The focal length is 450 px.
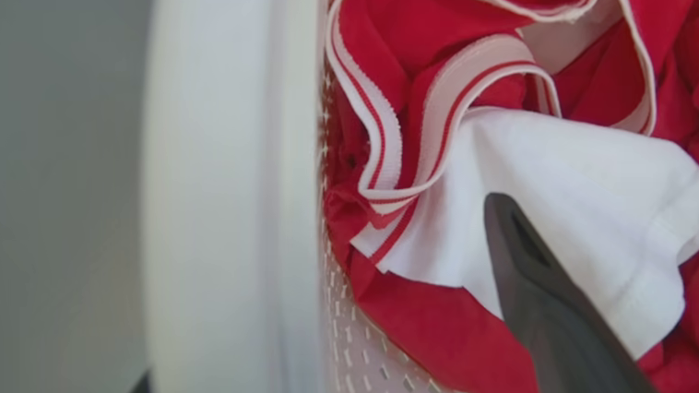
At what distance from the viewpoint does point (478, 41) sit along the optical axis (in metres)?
0.131

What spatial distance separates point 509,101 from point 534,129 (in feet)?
0.056

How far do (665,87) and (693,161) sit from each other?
0.095ft

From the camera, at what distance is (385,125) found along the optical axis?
11.7 cm

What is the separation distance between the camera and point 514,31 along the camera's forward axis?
0.135m

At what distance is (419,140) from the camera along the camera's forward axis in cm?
12.7

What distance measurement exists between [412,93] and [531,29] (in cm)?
4.5

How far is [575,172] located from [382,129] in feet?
0.182

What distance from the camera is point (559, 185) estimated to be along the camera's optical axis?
0.119 meters

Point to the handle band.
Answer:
[225, 188]

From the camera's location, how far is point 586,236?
4.70 inches

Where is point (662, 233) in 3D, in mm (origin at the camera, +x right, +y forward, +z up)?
(92, 126, -11)

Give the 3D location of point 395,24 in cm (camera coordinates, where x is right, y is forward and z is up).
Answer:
(1.3, 13.0, 5.0)

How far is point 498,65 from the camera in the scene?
0.415 ft

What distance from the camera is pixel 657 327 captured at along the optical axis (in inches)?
4.60
